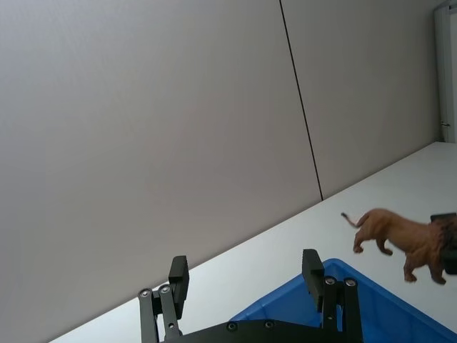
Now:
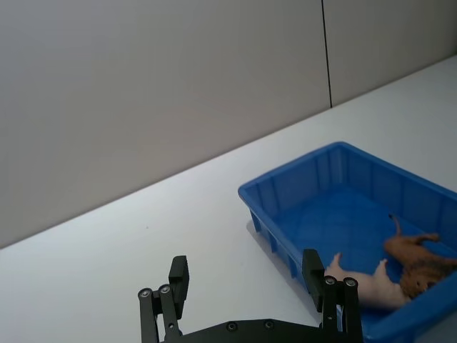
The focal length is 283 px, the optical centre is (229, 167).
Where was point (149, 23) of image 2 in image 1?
[136, 138]
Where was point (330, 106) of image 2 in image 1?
[321, 199]
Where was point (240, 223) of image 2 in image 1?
out of view
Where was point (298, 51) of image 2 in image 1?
[284, 150]
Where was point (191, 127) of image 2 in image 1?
[179, 233]
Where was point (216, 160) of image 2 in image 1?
[206, 266]
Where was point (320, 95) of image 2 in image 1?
[310, 188]
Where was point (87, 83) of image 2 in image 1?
[70, 199]
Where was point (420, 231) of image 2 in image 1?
out of view
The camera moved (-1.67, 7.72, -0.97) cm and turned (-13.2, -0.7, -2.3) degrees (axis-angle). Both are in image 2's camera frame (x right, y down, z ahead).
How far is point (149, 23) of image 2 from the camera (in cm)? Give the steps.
Match in image 1: (136, 138)
Lens distortion: small
Without the rotation = (136, 138) rotated by (13.2, 0.7, 2.3) degrees = (138, 66)
Parallax in y = 66 − 23 = 43 px
Pixels from centre = 66 − 167 = -101 px
Depth = (focal length × move down − pixels from centre × move ahead) / parallax = (283 × 7.72 − (-101) × (-0.97)) / 43 = (2184.76 − 97.97) / 43 = 2086.79 / 43 = 48.5 cm
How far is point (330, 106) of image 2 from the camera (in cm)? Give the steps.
Match in image 1: (321, 199)
Lens distortion: small
Without the rotation = (321, 199) rotated by (13.2, 0.7, 2.3) degrees = (325, 137)
Parallax in y = 137 − 106 = 31 px
Pixels from centre = 137 − 167 = -30 px
Depth = (focal length × move down − pixels from centre × move ahead) / parallax = (283 × 7.72 − (-30) × (-0.97)) / 31 = (2184.76 − 29.1) / 31 = 2155.66 / 31 = 69.5 cm
